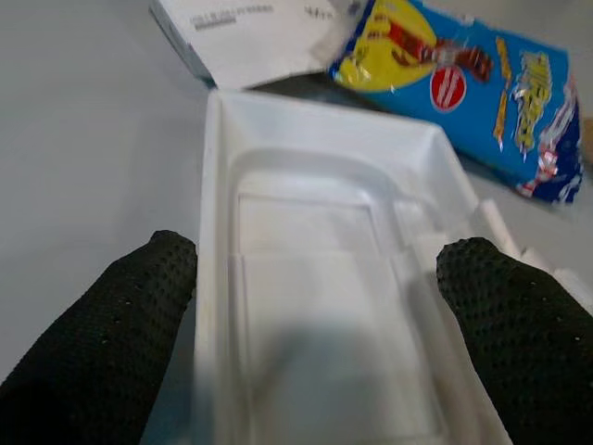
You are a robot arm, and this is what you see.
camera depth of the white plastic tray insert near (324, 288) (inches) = 4.9
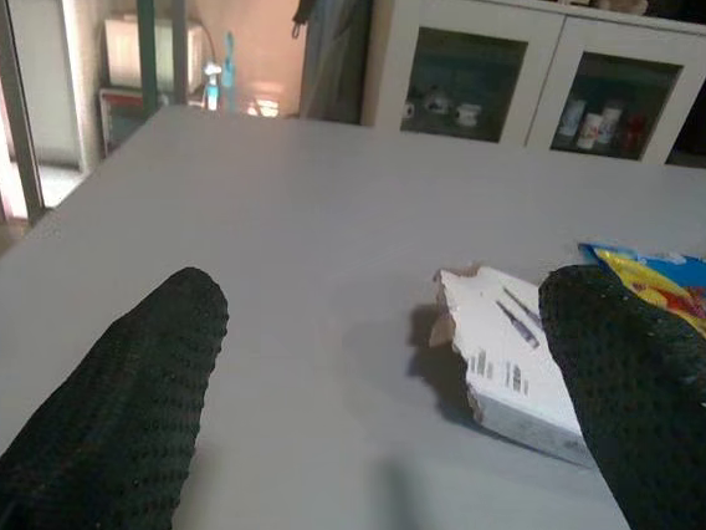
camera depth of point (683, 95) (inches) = 42.6
